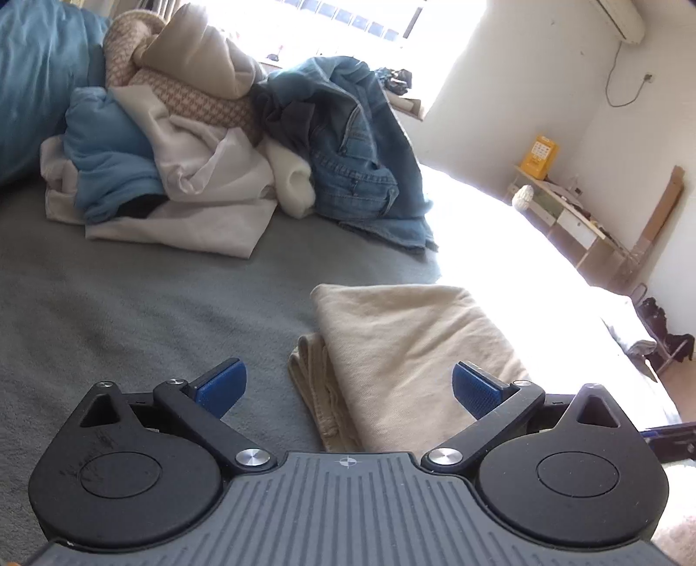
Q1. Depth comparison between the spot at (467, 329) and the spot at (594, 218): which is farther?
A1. spot at (594, 218)

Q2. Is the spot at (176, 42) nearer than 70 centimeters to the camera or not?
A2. yes

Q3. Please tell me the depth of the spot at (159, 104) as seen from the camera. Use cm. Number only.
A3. 28.0

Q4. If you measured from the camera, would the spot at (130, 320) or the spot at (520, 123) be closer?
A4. spot at (130, 320)

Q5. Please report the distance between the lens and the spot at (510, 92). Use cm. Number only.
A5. 151.5

